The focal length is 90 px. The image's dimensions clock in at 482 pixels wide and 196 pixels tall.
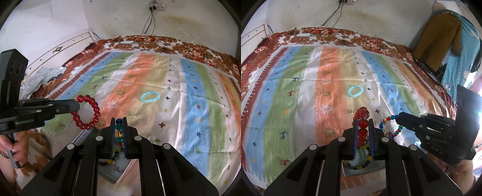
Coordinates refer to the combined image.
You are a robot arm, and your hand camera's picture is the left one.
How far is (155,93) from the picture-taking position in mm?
351

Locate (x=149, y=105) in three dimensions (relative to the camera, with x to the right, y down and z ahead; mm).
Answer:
(105, 24, 321)

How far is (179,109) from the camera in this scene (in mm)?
281

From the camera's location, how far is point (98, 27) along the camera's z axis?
100.7cm

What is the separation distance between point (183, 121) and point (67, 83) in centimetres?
66.6

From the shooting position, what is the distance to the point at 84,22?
0.947 m

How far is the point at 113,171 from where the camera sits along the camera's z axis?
7.16 inches

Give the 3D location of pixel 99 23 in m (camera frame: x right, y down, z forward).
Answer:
(-0.288, -1.041, 0.957)

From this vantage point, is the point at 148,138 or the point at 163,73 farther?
the point at 163,73

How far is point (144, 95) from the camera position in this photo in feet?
1.167

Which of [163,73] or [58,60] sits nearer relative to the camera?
[163,73]

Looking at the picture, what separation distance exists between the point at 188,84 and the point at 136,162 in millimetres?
395

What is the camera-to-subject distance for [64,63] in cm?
81.7

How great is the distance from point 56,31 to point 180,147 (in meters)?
1.394

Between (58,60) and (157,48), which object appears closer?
(157,48)

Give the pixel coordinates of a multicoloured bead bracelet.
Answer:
(119, 131)

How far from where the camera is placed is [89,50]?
3.074 feet

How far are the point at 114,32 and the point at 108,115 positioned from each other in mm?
1155
